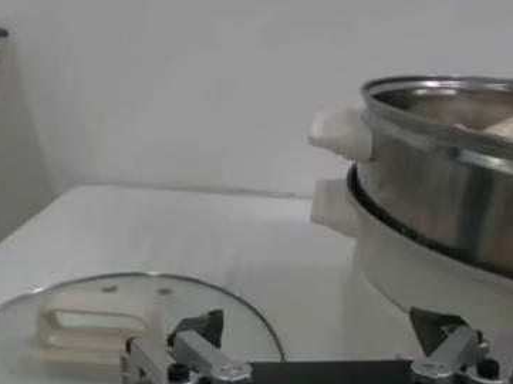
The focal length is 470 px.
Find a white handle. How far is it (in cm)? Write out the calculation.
Location: (338, 132)
Edge pixels: (310, 134), (370, 134)
Apparent size = 370 - 310 = 60 px
Physical size: about 4.2 cm
Depth = focal length * physical size / apparent size = 470 * 4.2 / 60 = 32.9 cm
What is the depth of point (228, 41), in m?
0.641
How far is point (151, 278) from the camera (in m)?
0.484
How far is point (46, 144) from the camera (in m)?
0.707
